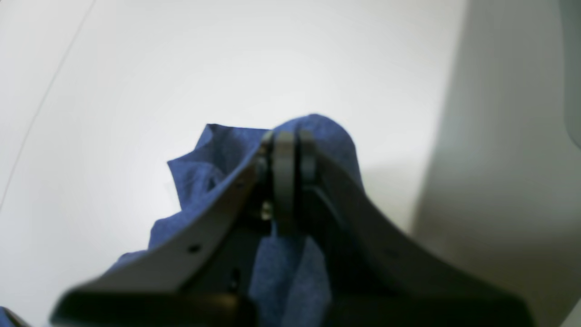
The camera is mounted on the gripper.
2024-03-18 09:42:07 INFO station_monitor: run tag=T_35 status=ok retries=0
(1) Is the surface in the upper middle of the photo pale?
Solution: Yes, it is pale.
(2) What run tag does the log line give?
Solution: T_35
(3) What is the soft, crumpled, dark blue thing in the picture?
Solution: It is a piece of fabric, possibly a cloth or a garment.
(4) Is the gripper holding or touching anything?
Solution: The dark gripper is over the blue fabric and seems to be at or touching it, but a firm grip can't be made out.
(5) What's the depth of the table at <317, 68> in this frame?
Solution: approximately 267 mm
